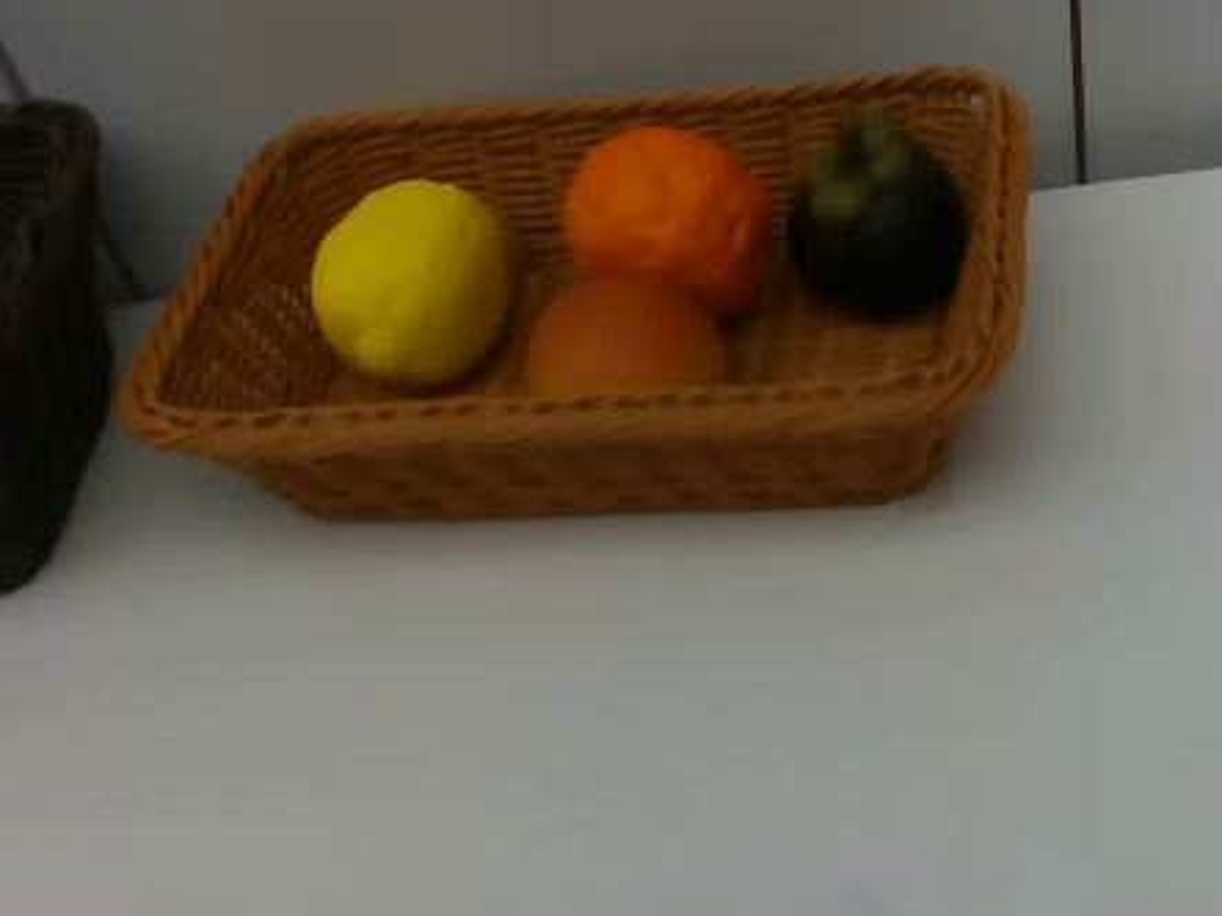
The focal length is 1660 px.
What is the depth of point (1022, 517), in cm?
54.8
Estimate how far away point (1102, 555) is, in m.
0.530
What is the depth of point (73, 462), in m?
0.622
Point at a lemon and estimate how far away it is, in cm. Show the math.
Location: (412, 266)
Edges: (411, 180), (411, 382)
Apparent span = 382 - 180 = 202 px
Real span ~ 7.3 cm
Depth = focal length * real span / apparent span = 1660 * 7.3 / 202 = 60.0 cm
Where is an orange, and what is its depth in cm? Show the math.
Location: (663, 208)
Edges: (575, 181), (764, 244)
Apparent span = sqrt((764 - 575)**2 + (244 - 181)**2) = 199 px
Real span ~ 7.0 cm
Depth = focal length * real span / apparent span = 1660 * 7.0 / 199 = 58.4 cm
